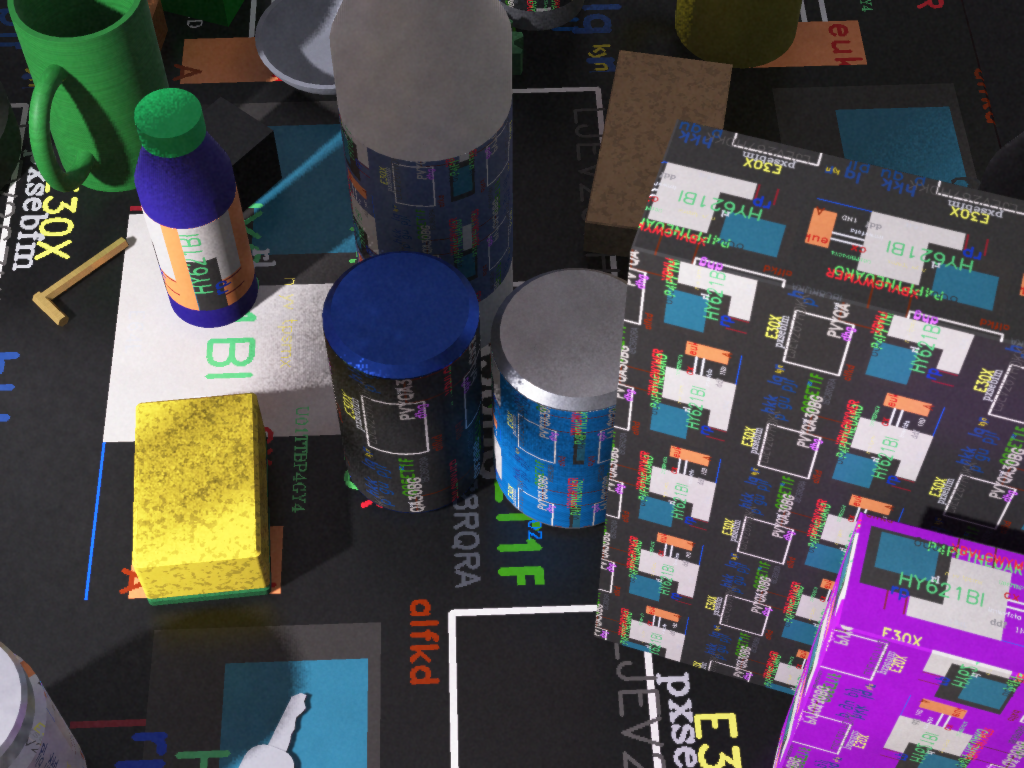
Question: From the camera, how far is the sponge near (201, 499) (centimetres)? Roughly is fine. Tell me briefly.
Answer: Its depth is about 73 cm.

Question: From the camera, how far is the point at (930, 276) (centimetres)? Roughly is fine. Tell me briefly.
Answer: Its depth is about 50 cm.

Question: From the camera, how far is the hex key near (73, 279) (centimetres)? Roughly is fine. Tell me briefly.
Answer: Its depth is about 84 cm.

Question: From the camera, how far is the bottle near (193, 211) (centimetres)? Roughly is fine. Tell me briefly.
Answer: Its depth is about 76 cm.

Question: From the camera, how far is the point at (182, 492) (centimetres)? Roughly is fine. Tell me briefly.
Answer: Its depth is about 73 cm.

